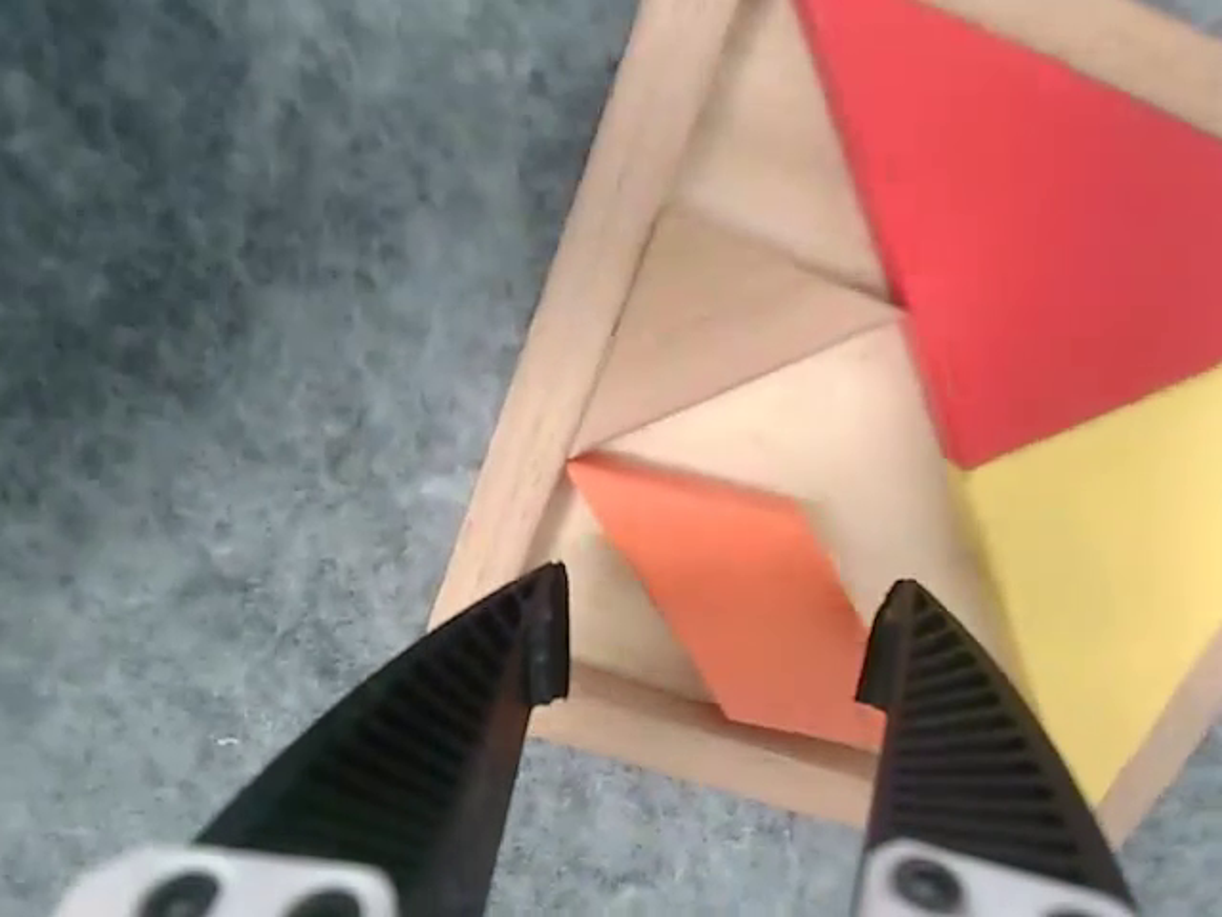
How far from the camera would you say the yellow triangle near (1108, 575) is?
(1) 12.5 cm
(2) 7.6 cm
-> 1
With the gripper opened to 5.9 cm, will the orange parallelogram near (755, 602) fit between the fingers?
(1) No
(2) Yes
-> 2
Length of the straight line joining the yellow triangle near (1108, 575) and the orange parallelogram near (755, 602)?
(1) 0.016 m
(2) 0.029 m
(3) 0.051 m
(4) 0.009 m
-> 3
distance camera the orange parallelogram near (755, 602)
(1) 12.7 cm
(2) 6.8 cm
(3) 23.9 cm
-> 1
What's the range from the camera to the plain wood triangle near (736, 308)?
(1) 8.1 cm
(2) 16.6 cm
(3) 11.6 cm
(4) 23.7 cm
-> 3
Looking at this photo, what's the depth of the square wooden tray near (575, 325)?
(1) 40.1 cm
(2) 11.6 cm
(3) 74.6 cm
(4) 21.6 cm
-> 2
